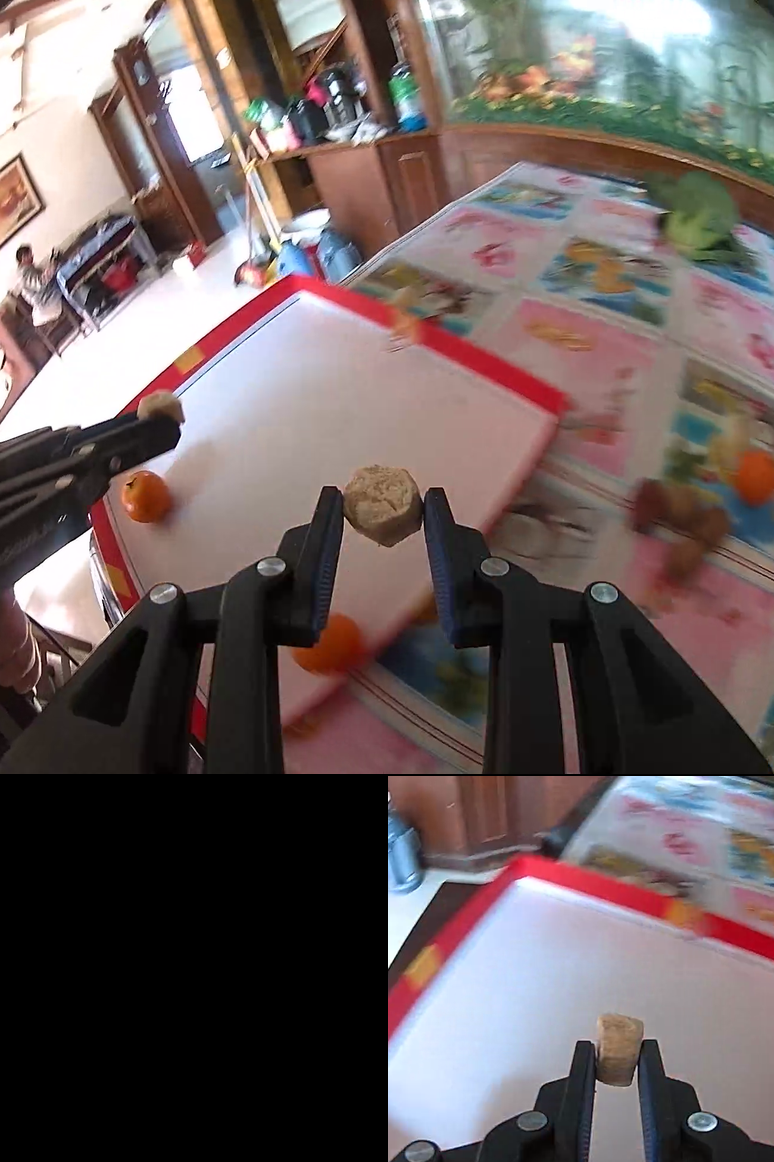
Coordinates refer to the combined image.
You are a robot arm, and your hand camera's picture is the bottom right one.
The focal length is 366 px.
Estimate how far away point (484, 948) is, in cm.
23.6
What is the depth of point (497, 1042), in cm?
19.3
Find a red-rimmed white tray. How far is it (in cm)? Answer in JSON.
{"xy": [558, 979], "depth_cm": 23.0}
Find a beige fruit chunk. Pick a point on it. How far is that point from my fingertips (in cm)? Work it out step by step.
Where the fingertips would meet: at (612, 1056), depth ≈ 13.1 cm
Beige fruit chunk: at (619, 1050), depth ≈ 11.1 cm
Forward = object depth - fingertip depth = 11.1 - 13.1 = -2.0 cm
Right of the fingertips ≈ 0.2 cm
Down from the fingertips ≈ -0.7 cm
Total distance = sqrt(forward^2 + right^2 + down^2) = sqrt((-2.0)^2 + 0.2^2 + (-0.7)^2) = 2.1 cm
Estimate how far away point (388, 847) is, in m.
1.238
